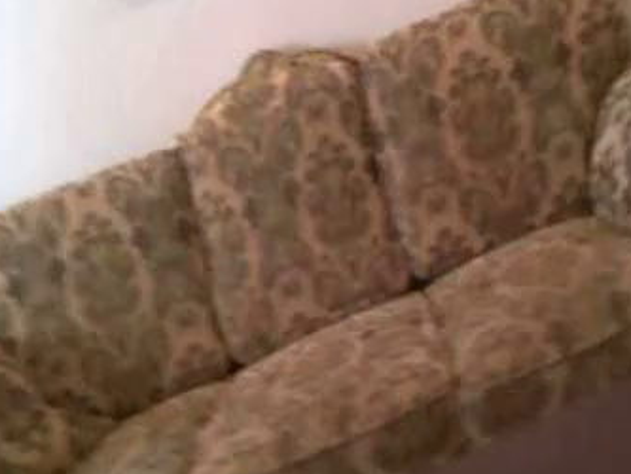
Estimate, in the real 3D scene, the distance from the patterned sofa seen at x=362, y=323 to the surface at x=61, y=226. Answer in a sentence.
=> The patterned sofa seen at x=362, y=323 and the surface at x=61, y=226 are 0.88 m apart.
From where this photo was taken, how far away is the patterned sofa seen at x=362, y=323? Answer in a sentence.
=> The patterned sofa seen at x=362, y=323 sits 1.59 m from the camera.
Estimate the camera's range to the surface at x=50, y=152. Answer in a sentence.
=> From the lens, the surface at x=50, y=152 is about 2.10 m away.
Based on this photo, what's the distance between the surface at x=137, y=285 and the surface at x=288, y=239? Answer in a sentence.
=> Going straight from the surface at x=137, y=285 to the surface at x=288, y=239 covers 0.43 m.
Distance, the surface at x=175, y=205 to the surface at x=50, y=152? Answer in a sentence.
=> The distance separating the surface at x=175, y=205 and the surface at x=50, y=152 is roughly 0.54 m.
Measured from the camera, is the surface at x=175, y=205 farther than the surface at x=573, y=446? Reply YES or NO.
=> YES
I want to know how far the surface at x=288, y=239 is from the camera. Answer in a sentence.
=> The camera's distance to the surface at x=288, y=239 comes out to 1.75 m.
More than 3 m between the camera and the surface at x=61, y=226? Reply YES or NO.
=> NO
